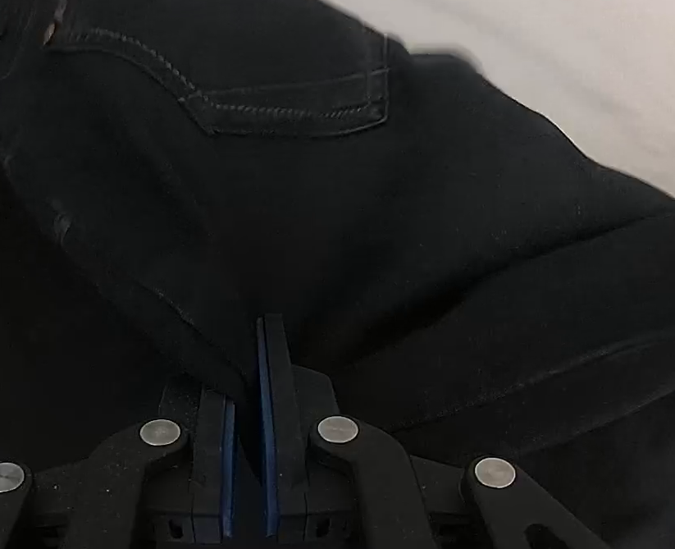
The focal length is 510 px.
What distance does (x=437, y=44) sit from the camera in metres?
0.239

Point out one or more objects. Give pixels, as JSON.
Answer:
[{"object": "back pocket", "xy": [259, 75]}]

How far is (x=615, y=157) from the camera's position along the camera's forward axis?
0.218 meters

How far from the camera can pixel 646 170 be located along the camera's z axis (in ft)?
0.706

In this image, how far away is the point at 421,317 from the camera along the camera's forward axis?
16.5cm

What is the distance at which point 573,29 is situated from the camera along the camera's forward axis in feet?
0.774

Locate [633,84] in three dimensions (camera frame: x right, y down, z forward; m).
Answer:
(0.163, -0.093, 0.226)

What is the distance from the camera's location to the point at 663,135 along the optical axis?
218mm

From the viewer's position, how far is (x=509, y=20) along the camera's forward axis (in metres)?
0.240

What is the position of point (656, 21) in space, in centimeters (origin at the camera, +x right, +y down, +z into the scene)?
(19.9, -13.9, 23.3)

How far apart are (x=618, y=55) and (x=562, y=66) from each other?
0.131 ft

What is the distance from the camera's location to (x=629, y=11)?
236 millimetres
